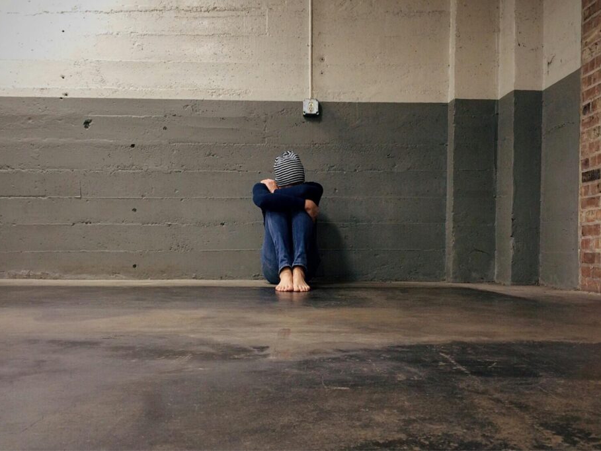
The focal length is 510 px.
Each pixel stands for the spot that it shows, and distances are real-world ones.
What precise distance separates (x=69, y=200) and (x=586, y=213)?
400cm

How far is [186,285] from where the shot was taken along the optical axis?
12.7 ft

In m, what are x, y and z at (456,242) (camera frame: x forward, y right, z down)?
(4.25, 1.31, 0.14)

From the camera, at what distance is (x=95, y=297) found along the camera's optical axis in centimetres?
305

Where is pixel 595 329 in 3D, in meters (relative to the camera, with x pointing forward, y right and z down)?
(1.96, 1.14, 0.40)

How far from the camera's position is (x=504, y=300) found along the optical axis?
296 cm

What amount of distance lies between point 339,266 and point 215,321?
7.49 feet

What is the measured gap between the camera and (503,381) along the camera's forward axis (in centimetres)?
124

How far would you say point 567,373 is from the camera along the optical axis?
1.32 meters

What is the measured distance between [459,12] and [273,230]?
2.49 meters

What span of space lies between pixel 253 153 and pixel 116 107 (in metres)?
1.24

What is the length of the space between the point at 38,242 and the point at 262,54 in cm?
248

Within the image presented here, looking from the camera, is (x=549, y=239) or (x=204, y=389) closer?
(x=204, y=389)

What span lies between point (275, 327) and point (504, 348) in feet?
2.78

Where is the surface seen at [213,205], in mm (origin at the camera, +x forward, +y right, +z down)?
(4323, -745, -172)

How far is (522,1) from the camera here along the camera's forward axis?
13.3 ft

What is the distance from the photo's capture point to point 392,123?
4.38 meters

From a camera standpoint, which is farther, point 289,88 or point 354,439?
point 289,88

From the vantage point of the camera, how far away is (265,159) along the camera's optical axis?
14.3 feet

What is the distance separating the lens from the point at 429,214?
4.36 metres

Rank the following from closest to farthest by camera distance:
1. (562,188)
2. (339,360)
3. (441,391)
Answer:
(441,391)
(339,360)
(562,188)

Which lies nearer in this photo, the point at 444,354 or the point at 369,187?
the point at 444,354

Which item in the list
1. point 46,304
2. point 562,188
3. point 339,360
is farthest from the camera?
point 562,188
